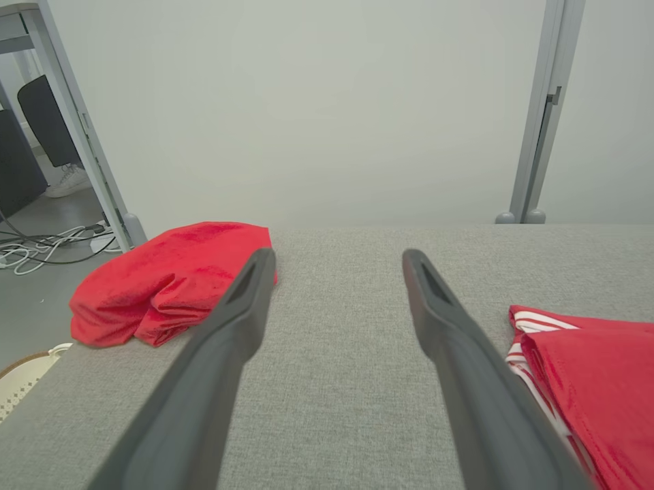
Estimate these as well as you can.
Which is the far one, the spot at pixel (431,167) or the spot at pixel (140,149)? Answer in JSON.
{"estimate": "spot at pixel (140,149)"}

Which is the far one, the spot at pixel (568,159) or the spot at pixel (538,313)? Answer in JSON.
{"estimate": "spot at pixel (568,159)"}

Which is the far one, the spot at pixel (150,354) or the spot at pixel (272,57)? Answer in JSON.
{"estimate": "spot at pixel (272,57)"}

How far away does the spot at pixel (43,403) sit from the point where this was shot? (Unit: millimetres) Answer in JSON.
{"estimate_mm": 301}

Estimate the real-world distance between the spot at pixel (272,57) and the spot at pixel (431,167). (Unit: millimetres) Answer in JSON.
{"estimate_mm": 398}

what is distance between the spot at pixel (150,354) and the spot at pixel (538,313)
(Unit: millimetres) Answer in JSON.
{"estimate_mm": 352}

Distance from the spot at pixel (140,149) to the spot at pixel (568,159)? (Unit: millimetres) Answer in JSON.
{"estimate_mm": 981}

